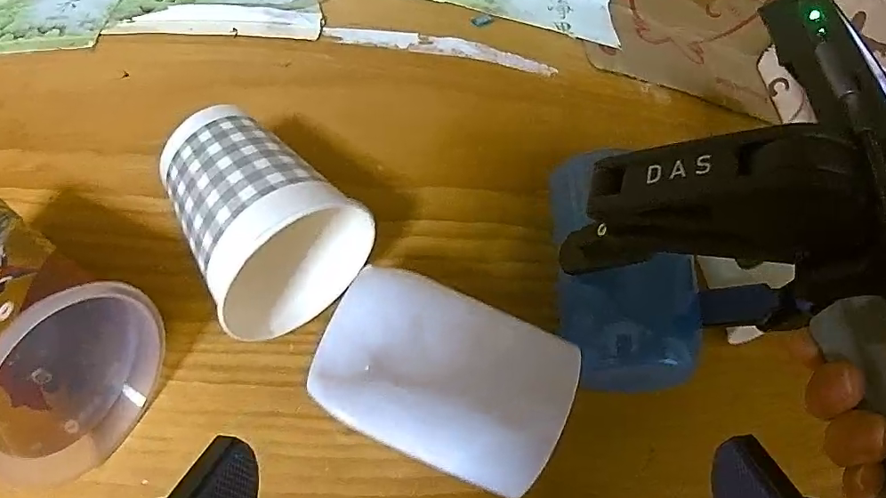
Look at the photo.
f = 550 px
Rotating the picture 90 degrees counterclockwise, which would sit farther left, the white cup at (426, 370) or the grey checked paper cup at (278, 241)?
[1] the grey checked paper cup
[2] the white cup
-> 1
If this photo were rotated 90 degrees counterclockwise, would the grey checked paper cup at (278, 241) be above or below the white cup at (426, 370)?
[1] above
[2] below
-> 2
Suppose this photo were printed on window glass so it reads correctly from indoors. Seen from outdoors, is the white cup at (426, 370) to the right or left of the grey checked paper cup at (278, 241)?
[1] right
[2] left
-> 2
